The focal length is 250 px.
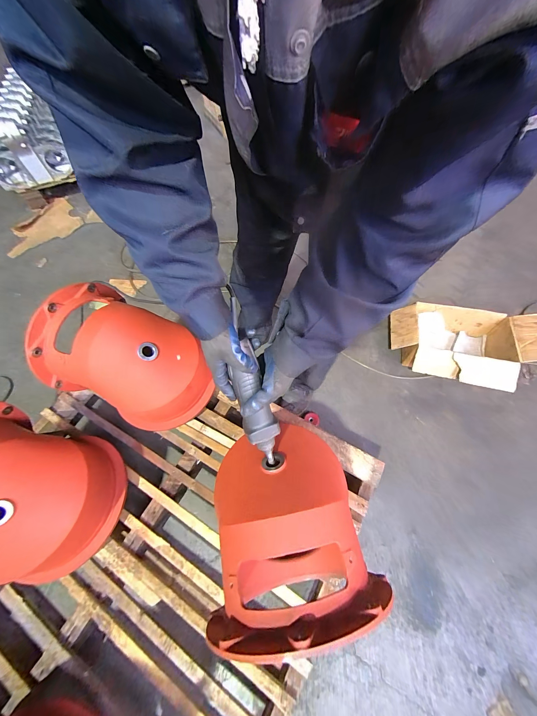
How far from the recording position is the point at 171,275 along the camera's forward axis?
340mm

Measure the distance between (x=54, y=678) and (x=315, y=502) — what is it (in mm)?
793

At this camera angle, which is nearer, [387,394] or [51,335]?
[51,335]

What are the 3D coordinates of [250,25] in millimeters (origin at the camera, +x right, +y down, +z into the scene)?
(-12, -212, 162)

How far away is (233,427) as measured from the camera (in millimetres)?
853

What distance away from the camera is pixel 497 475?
0.889 metres

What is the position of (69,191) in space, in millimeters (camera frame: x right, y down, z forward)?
(-1431, -1201, 1826)

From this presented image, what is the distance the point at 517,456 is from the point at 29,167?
2.845 metres

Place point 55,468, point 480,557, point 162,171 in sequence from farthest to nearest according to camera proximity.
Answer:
point 480,557 > point 55,468 > point 162,171

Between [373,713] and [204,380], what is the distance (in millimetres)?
958

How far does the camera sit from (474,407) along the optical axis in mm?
1014

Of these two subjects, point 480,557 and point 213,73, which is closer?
point 213,73

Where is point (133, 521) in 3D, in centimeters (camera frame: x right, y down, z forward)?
(-39.9, 48.4, 75.0)

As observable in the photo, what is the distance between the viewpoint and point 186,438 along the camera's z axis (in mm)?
863

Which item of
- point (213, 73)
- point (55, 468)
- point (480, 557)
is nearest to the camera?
point (213, 73)

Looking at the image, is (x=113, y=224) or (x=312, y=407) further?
(x=312, y=407)

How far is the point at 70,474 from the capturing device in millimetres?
644

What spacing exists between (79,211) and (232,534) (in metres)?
2.194

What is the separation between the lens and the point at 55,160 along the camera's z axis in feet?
5.489

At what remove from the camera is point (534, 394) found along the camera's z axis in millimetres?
1008

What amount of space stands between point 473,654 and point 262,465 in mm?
796

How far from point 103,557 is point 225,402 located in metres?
0.546

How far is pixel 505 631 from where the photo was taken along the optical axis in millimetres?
686
